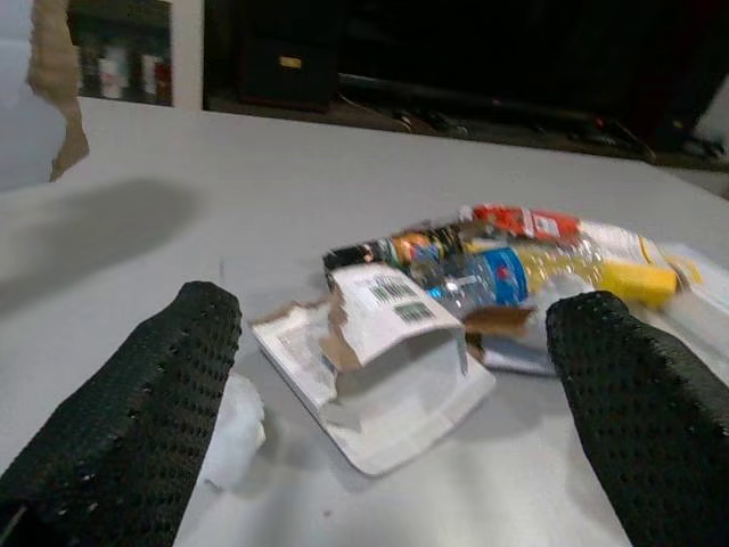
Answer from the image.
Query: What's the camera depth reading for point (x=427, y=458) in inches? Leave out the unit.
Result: 9.3
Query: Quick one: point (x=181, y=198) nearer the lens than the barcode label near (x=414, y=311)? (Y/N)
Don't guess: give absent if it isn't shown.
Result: N
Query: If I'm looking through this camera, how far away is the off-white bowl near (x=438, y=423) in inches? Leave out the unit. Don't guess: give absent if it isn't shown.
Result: absent
